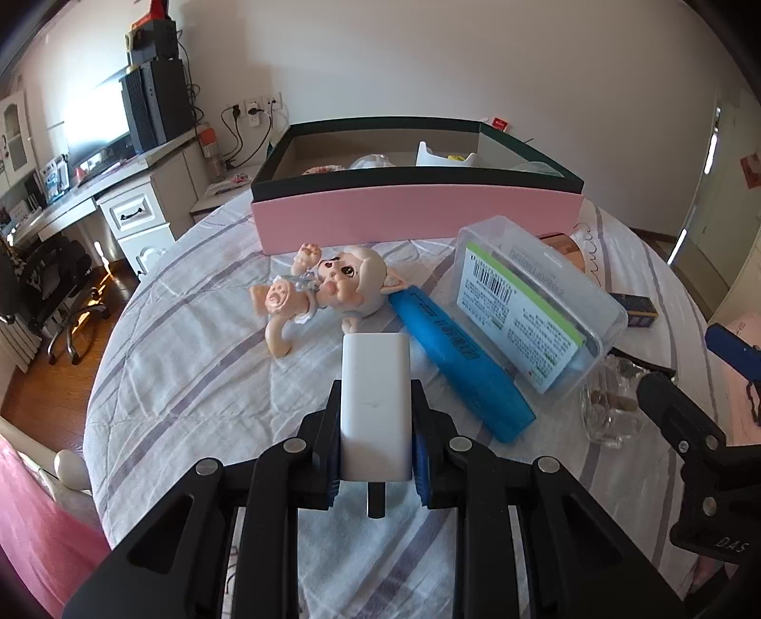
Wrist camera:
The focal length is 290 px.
Input: gripper aperture needed for the white charger (centimetres)? No need to be exact.
Output: 2 centimeters
Input: Based on this photo, what's the distance between the blue case located at (457,367) and the pink box located at (419,219) (centimetres)? No need to be exact.
Output: 13 centimeters
Input: The pig doll located at (333,291) and the table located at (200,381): distance (centimetres)? No need to be exact.
Output: 9 centimeters
Input: Depth reading at the white charger (centimetres)? No need to be exact.
Output: 9 centimeters
